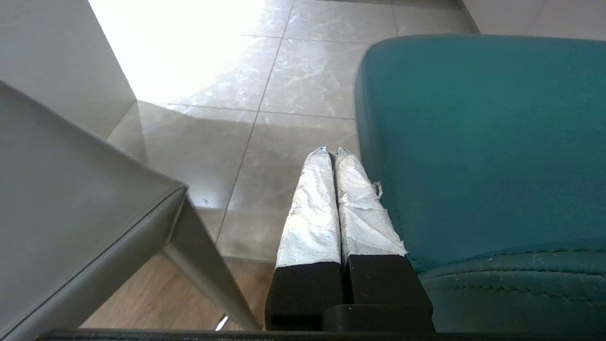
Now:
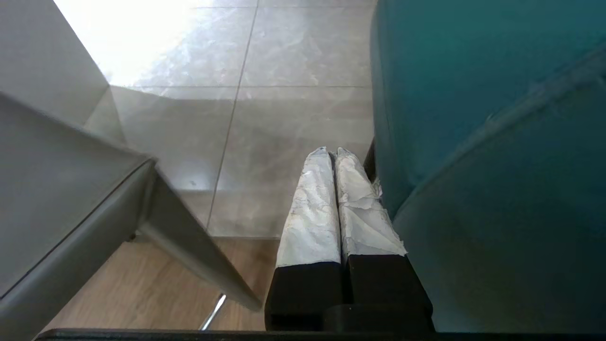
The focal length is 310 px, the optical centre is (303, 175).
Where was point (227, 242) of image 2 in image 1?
[234, 263]
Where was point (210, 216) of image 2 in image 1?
[219, 235]
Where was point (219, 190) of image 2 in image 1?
[230, 210]
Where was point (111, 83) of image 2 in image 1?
[138, 98]
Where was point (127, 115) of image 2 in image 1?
[149, 130]
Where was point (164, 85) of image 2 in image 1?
[187, 104]
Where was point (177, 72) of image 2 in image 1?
[201, 93]
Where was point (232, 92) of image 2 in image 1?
[251, 115]
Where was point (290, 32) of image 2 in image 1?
[311, 63]
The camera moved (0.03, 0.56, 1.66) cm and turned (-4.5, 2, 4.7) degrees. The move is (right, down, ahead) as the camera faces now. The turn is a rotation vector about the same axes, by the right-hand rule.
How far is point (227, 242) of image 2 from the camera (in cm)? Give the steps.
Match in image 1: (234, 263)
Lens distortion: small
Corrected for the turn = (234, 263) rotated by (4.5, -2, -4.7) degrees = (230, 244)
Disparity in x = 230 - 227 = 3 px, too small to triangulate
Depth ~ 78.9 cm
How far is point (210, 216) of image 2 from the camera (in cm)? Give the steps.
Match in image 1: (219, 235)
Lens distortion: small
Corrected for the turn = (219, 235) rotated by (4.5, -2, -4.7) degrees = (213, 218)
Disparity in x = 213 - 210 = 3 px, too small to triangulate
Depth ~ 83.1 cm
